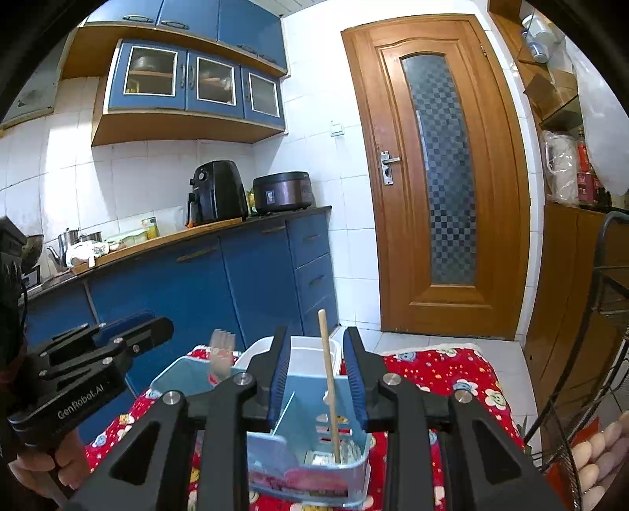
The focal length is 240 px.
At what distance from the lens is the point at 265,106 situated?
3.770ft

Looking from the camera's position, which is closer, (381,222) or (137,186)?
(137,186)

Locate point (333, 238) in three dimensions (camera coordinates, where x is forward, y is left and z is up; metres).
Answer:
(1.441, -0.107, 0.208)

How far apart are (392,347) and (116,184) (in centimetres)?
166.6

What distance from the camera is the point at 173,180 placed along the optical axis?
3.387ft

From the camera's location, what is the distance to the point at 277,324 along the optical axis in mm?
1049

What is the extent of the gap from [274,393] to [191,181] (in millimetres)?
1132

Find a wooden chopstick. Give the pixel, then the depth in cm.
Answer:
[329, 377], 17.0 cm

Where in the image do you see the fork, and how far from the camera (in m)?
(220, 353), 0.201 m

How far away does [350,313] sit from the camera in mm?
1551

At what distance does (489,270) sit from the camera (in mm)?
1019

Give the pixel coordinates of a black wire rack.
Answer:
(601, 353)

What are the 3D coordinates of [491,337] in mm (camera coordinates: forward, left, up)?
(1090, -1019, -369)

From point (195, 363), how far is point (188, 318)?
0.524m

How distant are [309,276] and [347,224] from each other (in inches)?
15.13

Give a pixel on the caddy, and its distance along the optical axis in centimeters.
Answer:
[314, 467], 12.8 centimeters

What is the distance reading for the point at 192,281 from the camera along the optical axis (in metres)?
0.672

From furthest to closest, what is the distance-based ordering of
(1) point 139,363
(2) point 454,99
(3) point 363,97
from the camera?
(3) point 363,97 → (2) point 454,99 → (1) point 139,363

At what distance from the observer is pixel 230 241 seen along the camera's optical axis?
31.56 inches

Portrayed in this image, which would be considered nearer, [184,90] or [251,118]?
[184,90]

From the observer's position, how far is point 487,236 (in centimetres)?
97.9
